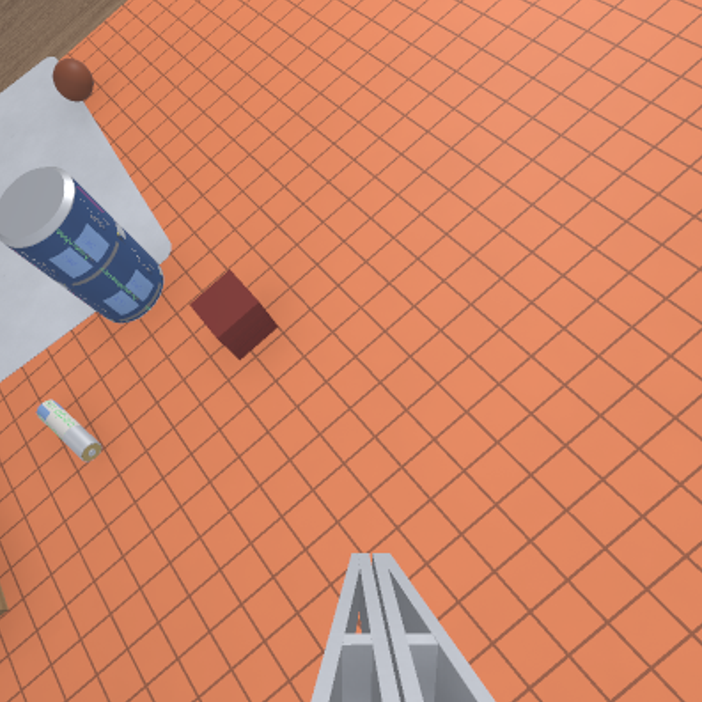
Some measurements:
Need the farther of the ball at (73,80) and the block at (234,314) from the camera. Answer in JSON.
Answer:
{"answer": "ball"}
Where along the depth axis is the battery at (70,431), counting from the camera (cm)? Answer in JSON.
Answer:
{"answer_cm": 41.7}
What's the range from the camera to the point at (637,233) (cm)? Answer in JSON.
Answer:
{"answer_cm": 39.6}
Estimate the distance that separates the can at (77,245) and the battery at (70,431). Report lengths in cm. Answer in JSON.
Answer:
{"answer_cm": 14.4}
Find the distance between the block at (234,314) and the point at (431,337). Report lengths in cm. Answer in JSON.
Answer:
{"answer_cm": 14.1}
